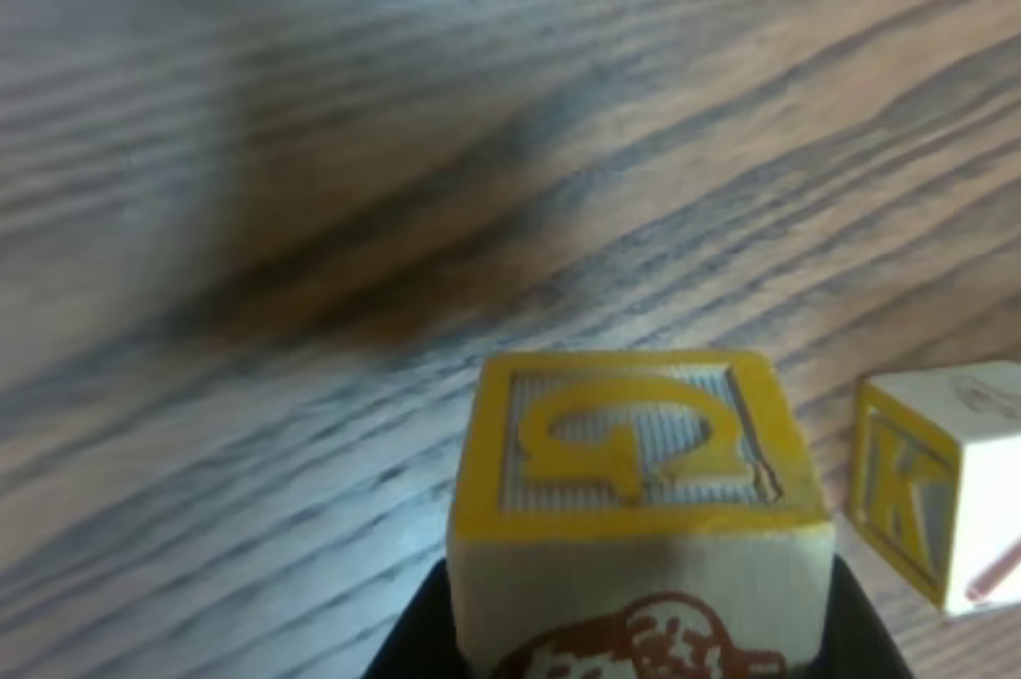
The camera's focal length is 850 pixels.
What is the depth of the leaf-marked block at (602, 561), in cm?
7.1
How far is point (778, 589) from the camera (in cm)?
7.2
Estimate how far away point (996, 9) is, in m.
0.136
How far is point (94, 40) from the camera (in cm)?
10.3
